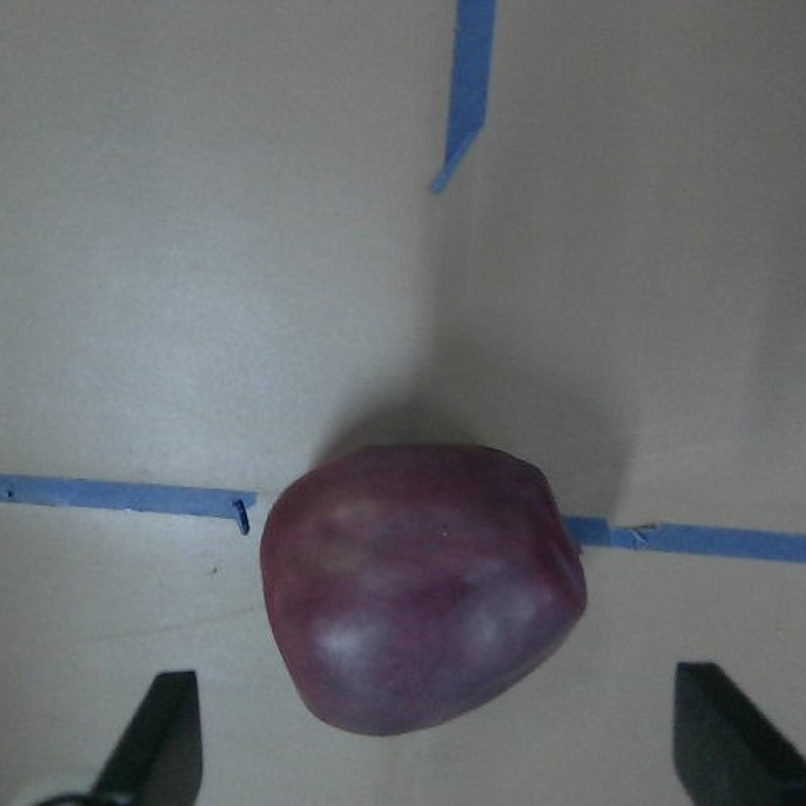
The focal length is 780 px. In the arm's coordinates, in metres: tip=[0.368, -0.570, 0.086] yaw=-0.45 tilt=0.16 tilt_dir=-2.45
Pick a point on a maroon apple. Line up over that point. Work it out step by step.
Maroon apple: pixel (425, 575)
Going straight down, the gripper lands at: (431, 593)
Error right in the picture: about -0.001 m
Error up in the picture: about 0.005 m
Picture right, in the arm's axes = (cos(yaw), sin(yaw)) = (cos(-0.45), sin(-0.45)) = (0.900, -0.435)
Picture up, in the arm's axes = (-sin(yaw), cos(yaw)) = (0.435, 0.900)
Move = error right * picture right + error up * picture up = -0.001 * (0.900, -0.435) + 0.005 * (0.435, 0.900) = (0.001, 0.005) m
Goal = tip + move = (0.368, -0.570) + (0.001, 0.005) = (0.369, -0.565) m
Length of the move = sqrt(0.001^2 + 0.005^2) = 0.005 m
Lined up to begin with (within 0.02 m)? 0.005 < 0.02, so yes
